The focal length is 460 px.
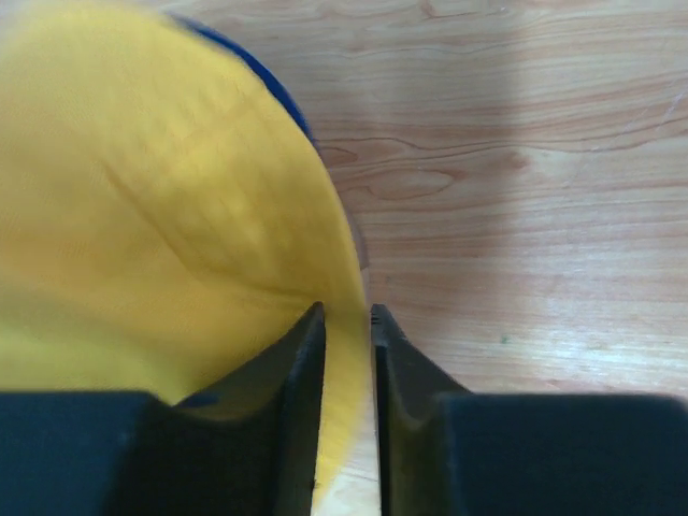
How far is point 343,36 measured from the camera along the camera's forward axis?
233 mm

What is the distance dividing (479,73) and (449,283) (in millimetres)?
103

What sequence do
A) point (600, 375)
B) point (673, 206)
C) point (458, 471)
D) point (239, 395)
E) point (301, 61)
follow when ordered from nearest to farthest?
point (458, 471), point (239, 395), point (673, 206), point (600, 375), point (301, 61)

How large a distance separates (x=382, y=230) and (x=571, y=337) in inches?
4.23

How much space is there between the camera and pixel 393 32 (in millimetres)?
224

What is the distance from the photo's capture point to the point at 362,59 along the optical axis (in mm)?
232

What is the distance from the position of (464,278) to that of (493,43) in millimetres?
113

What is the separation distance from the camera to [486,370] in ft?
0.775

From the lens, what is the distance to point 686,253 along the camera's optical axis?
0.195 metres

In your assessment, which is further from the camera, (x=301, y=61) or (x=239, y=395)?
(x=301, y=61)

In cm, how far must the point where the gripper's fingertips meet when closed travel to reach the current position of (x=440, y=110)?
12.5

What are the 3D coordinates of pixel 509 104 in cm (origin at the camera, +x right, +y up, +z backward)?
(7.7, 7.2, -21.1)

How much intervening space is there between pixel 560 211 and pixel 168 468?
0.212 meters

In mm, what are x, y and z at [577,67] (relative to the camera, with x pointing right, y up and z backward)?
(104, 85, -198)

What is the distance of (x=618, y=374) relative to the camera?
0.700ft

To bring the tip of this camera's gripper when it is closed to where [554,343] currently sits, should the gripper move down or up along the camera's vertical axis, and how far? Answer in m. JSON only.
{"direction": "down", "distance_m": 0.023}

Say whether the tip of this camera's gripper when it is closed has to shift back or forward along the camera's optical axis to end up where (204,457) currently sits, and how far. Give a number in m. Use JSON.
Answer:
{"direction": "back", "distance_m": 0.104}

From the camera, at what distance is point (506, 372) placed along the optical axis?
0.764 feet

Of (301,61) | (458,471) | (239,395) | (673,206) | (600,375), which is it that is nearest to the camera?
(458,471)

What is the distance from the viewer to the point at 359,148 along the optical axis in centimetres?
24.0

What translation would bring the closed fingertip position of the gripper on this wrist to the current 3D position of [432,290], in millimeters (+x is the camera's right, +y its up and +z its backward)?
(44, 2, -90)

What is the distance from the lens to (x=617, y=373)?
21.4 cm

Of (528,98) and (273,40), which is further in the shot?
(273,40)

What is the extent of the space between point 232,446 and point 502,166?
20.0cm

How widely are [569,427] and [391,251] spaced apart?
0.213 m

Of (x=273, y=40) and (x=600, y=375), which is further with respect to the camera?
(x=273, y=40)

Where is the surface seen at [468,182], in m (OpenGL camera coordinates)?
(0.061, 0.037, -0.223)
